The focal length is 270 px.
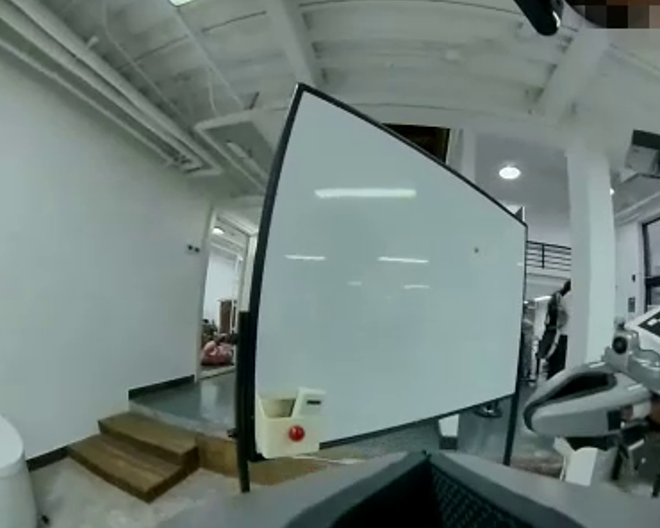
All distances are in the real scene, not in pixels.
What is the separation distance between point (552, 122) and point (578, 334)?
1539 millimetres

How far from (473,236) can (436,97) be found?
1565 millimetres

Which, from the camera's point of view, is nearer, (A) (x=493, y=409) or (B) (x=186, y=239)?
(A) (x=493, y=409)

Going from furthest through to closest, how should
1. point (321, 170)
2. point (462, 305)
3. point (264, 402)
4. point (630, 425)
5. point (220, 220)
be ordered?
point (220, 220), point (462, 305), point (321, 170), point (264, 402), point (630, 425)

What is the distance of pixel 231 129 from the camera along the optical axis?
2511 millimetres

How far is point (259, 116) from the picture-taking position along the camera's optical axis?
7.073 feet

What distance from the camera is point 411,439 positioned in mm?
1561

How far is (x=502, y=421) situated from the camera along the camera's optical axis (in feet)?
5.764

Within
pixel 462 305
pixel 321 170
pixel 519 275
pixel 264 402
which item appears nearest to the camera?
pixel 264 402

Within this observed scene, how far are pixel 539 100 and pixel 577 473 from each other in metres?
2.700

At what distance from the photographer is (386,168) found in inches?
30.67

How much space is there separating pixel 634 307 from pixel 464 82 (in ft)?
25.600

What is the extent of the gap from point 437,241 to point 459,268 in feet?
0.452

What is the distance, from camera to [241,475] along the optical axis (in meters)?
0.505

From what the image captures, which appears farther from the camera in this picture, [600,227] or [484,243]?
[600,227]

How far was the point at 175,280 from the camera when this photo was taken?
9.758ft

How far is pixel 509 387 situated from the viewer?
95.7 centimetres

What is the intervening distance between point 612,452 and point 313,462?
7.351ft

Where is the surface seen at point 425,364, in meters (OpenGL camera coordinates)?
(0.287, -0.312, -0.758)

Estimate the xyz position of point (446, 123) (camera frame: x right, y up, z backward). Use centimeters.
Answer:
(78.1, 107.4, -182.0)

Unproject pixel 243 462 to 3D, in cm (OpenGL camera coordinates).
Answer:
(-21.9, -41.4, -50.9)

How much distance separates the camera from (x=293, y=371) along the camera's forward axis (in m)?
0.595

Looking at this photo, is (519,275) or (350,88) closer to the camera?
(519,275)
